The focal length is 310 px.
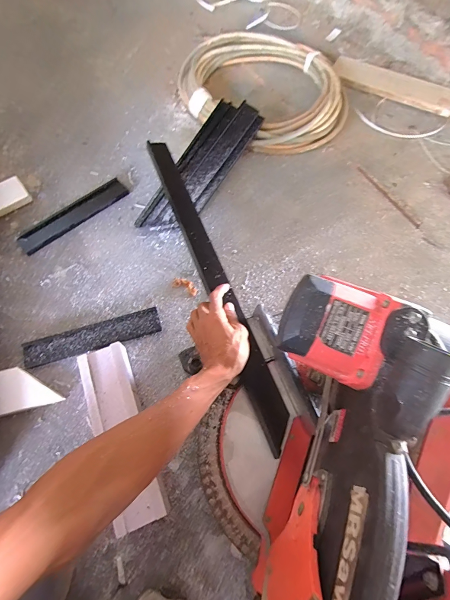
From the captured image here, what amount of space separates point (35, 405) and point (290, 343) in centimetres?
46.5

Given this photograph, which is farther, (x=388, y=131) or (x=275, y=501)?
(x=388, y=131)

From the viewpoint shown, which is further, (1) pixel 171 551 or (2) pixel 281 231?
(2) pixel 281 231

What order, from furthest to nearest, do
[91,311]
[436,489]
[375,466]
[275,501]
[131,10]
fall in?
[131,10] → [91,311] → [275,501] → [436,489] → [375,466]

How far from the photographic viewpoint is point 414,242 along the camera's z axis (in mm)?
689

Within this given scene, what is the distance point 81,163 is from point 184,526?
76.5 centimetres

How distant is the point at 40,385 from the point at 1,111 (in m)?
0.672

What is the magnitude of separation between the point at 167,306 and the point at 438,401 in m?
0.469

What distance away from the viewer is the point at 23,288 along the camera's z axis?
0.620 m

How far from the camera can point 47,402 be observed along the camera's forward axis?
0.540 m

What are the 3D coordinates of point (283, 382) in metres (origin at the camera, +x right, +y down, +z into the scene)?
(0.094, 0.133, 0.497)

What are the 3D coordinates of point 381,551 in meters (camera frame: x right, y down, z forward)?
(0.110, 0.177, 0.219)

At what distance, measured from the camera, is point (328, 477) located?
0.325 m

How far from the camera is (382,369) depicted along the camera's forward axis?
306 mm

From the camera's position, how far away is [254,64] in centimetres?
87.5

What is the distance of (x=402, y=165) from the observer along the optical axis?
2.544ft

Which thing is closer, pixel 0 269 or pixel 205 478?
pixel 205 478

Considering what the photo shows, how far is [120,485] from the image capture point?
0.317m

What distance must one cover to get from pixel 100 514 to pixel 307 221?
25.10 inches

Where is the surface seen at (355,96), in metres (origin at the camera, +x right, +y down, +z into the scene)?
(0.363, -0.564, 0.862)

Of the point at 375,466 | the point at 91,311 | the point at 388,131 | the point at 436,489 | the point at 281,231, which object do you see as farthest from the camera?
the point at 388,131

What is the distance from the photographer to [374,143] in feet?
2.634

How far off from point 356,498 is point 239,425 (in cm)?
22.5
